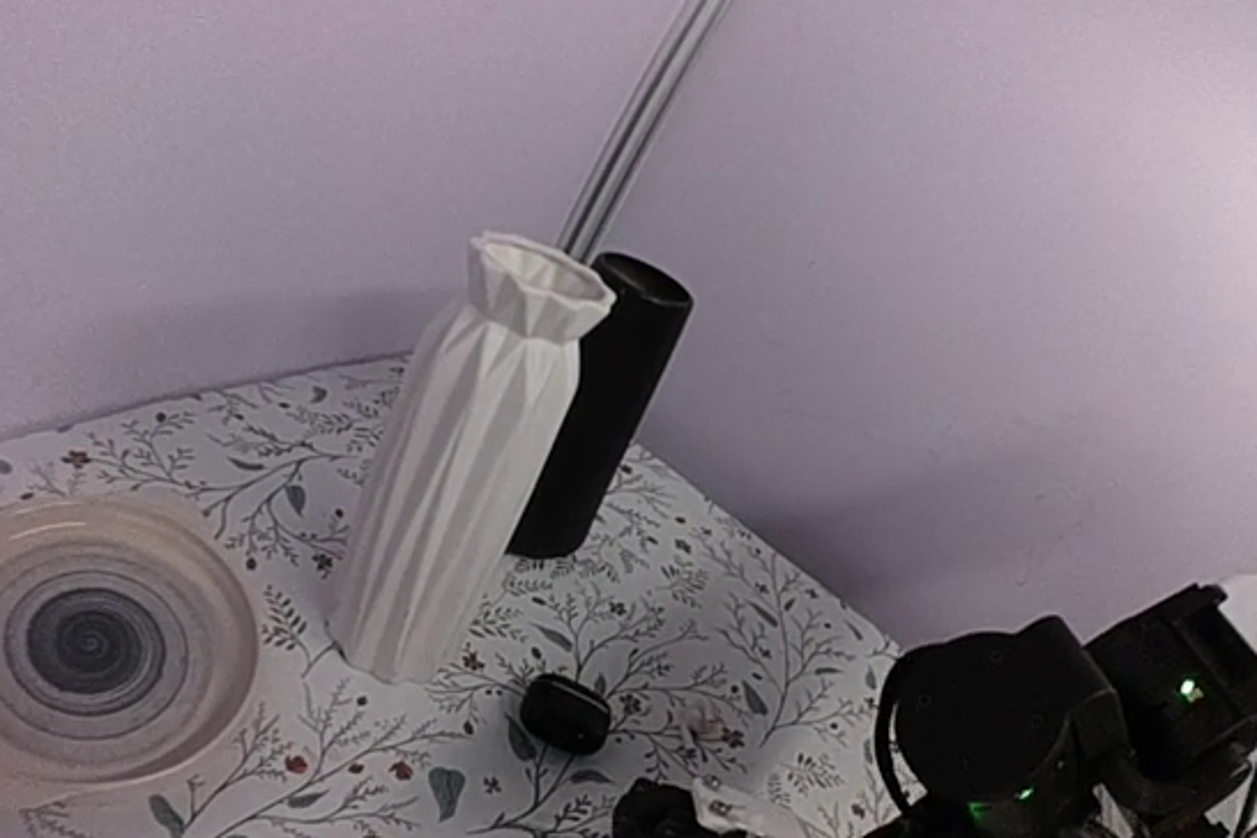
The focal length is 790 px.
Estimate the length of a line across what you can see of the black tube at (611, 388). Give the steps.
Real size ≈ 21.7 cm
Edges: (562, 556), (648, 264)
Apparent size = √((648 − 562)² + (556 − 264)²) = 304 px
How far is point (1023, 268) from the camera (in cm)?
65.2
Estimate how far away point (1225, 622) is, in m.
0.271
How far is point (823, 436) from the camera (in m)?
0.767
